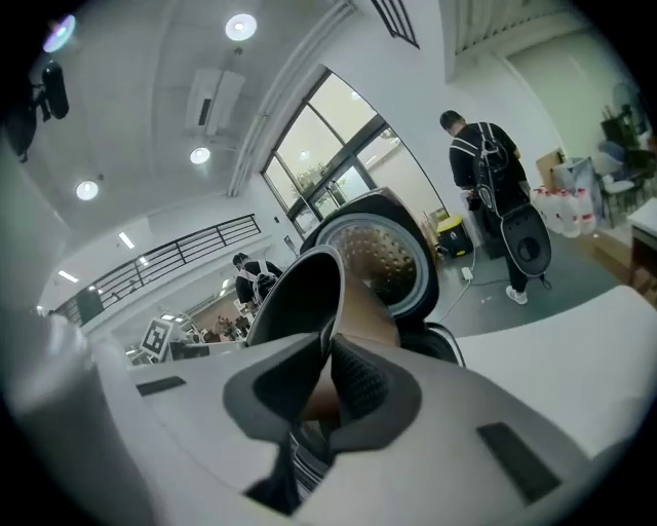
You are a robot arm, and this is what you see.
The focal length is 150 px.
estimated depth of the point at 298,198	4.11 meters
estimated depth of the point at 375,228	0.25 meters
estimated depth of the point at 284,175	4.02 meters
estimated depth of the point at 324,188	3.50 meters
